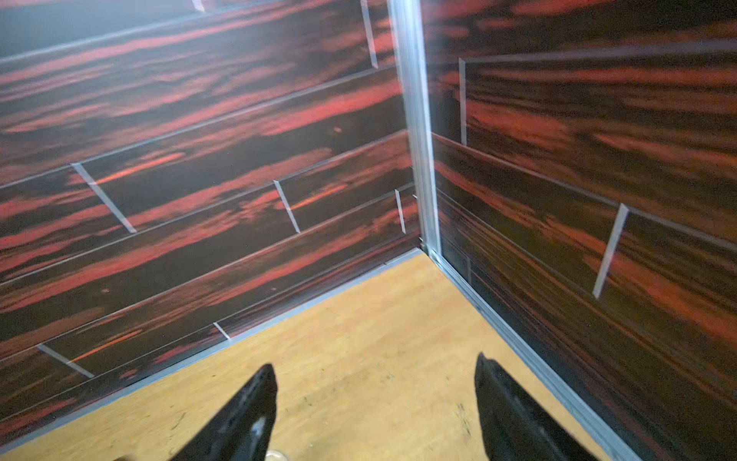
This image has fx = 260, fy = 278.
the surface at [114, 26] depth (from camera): 32.1 centimetres
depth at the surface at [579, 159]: 25.1 centimetres
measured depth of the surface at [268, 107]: 42.5 centimetres
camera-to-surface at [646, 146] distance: 20.0 centimetres
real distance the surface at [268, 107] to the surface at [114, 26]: 19.0 centimetres
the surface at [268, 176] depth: 46.9 centimetres
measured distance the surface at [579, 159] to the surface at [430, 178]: 31.2 centimetres
